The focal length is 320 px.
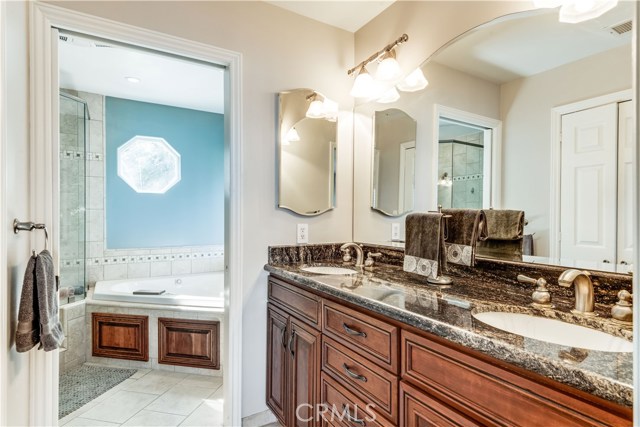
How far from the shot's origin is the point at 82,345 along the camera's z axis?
2.65 metres

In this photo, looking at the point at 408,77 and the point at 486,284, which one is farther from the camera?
the point at 408,77

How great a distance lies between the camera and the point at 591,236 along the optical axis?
112 cm

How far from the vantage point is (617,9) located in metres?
1.06

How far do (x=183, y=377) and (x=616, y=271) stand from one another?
2.72m

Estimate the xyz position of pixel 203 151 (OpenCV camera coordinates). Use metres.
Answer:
(-1.36, -0.73, 3.78)

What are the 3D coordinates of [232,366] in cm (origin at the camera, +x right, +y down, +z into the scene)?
(-49, 85, 180)

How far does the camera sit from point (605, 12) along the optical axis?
108cm

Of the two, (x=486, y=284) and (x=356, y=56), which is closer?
(x=486, y=284)

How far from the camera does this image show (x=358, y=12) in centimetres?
201

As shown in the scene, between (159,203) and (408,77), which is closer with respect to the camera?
(408,77)

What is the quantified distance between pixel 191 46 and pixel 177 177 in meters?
2.21

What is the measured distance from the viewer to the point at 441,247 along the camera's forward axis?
1409 millimetres

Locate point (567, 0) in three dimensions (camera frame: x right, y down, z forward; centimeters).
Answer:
(89, -77, 117)

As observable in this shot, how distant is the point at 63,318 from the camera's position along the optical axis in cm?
248

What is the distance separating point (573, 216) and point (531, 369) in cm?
75

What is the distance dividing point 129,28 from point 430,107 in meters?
1.58

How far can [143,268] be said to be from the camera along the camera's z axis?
3426 millimetres

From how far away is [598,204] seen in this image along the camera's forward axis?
109 centimetres

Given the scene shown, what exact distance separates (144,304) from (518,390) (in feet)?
8.65

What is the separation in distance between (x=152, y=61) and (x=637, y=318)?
10.1 ft

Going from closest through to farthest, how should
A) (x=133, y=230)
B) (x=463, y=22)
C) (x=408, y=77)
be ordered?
(x=463, y=22)
(x=408, y=77)
(x=133, y=230)

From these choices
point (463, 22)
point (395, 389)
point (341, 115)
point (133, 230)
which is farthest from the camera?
point (133, 230)
